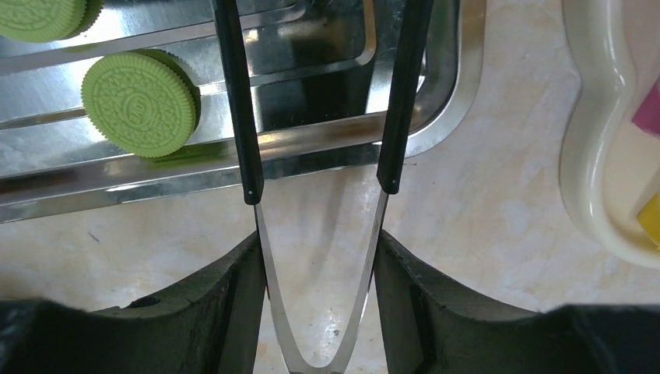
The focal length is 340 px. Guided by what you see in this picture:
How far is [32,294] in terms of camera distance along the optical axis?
0.651 feet

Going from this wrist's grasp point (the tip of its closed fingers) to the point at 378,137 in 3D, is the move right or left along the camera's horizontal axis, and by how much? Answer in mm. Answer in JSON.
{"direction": "right", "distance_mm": 26}

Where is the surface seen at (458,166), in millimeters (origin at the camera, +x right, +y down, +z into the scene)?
(64, -12, 169)

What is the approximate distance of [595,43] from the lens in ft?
0.432

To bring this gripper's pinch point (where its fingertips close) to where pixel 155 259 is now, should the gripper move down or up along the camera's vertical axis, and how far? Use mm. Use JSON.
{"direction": "down", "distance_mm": 19}

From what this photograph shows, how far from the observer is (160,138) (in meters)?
0.146

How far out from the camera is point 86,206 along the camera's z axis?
0.160 metres

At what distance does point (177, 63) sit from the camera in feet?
0.456

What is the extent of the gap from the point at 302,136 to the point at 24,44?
4.61 inches

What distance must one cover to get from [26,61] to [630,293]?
14.03 inches

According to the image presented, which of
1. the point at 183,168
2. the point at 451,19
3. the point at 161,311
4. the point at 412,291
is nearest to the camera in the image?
the point at 161,311

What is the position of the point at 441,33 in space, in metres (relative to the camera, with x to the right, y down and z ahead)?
(0.045, -0.063, 0.135)

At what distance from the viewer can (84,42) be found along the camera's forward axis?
5.27 inches

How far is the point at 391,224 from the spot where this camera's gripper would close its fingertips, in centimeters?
5.2

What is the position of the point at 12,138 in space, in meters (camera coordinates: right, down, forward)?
(-0.145, -0.023, 0.152)

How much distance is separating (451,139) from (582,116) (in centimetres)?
6.0

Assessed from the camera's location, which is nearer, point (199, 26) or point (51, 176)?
point (199, 26)

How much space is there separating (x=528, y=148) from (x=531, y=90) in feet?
0.096

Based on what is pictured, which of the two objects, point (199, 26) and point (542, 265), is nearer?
point (199, 26)

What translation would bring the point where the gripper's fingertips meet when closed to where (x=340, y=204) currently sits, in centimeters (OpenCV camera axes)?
(0.9, -1.2, 2.8)

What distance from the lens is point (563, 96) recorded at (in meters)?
0.154

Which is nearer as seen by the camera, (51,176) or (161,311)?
(161,311)

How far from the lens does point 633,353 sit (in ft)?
0.106

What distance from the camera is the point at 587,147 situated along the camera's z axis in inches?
6.07

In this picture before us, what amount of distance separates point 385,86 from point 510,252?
128mm

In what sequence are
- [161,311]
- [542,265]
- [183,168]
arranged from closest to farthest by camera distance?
1. [161,311]
2. [183,168]
3. [542,265]

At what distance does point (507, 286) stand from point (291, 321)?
0.141m
